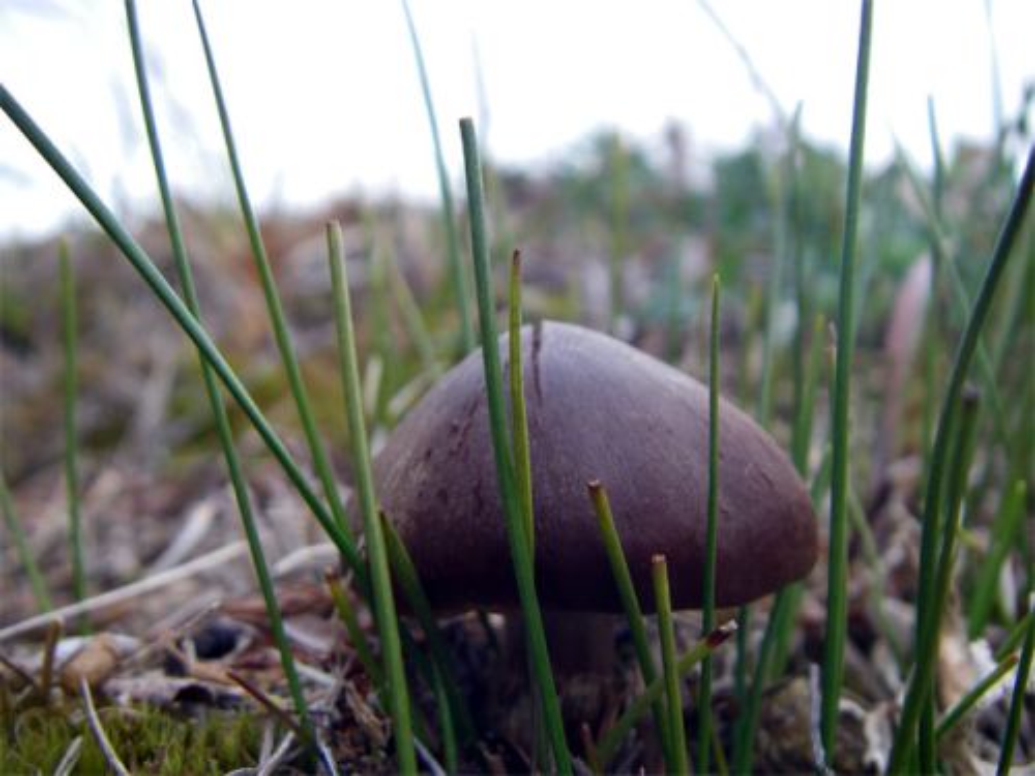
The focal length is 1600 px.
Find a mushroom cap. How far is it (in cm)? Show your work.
Position in the image: (578, 450)
Endpoints: (375, 462), (810, 503)
Size in pixels = sqrt((810 - 375)^2 + (503 - 462)^2) = 437 px
Real size: about 3.9 cm
Distance = focal length * real size / size in pixels = 1600 * 3.9 / 437 = 14.3 cm
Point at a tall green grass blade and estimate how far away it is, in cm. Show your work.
Position in the image: (71, 414)
Endpoints: (63, 241), (79, 597)
Size in pixels = sqrt((79 - 63)^2 + (597 - 241)^2) = 356 px
Real size: about 3.9 cm
Distance = focal length * real size / size in pixels = 1600 * 3.9 / 356 = 17.5 cm
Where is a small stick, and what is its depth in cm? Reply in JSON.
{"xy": [268, 702], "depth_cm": 13.8}
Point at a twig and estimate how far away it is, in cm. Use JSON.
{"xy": [50, 659], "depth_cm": 15.7}
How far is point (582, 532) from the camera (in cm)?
13.8
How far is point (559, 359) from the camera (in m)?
0.150
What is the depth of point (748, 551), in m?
0.143
